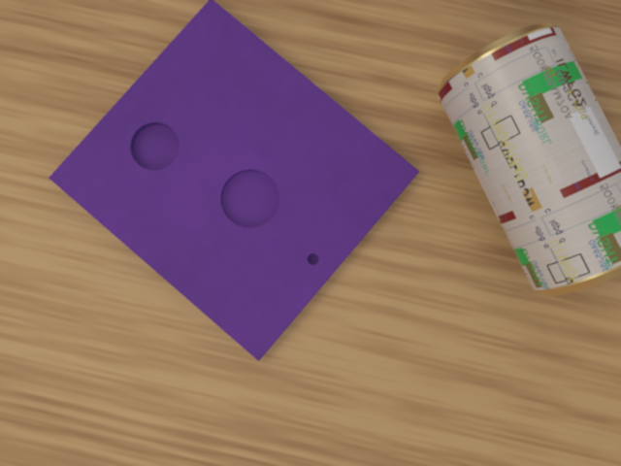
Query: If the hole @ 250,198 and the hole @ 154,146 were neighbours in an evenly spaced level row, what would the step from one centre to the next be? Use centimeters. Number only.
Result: 6.0
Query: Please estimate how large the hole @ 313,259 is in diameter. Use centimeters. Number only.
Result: 0.6
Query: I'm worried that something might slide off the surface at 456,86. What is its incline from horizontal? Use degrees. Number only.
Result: 64
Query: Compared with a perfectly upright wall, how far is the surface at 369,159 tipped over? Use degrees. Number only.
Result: 90
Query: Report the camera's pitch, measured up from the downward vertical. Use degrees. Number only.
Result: 5
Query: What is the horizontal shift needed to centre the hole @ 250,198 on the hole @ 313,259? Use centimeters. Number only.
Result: 4.8
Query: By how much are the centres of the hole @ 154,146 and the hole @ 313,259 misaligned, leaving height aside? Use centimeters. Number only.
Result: 10.7
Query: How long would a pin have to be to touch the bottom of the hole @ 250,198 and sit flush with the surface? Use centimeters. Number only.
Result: 0.4
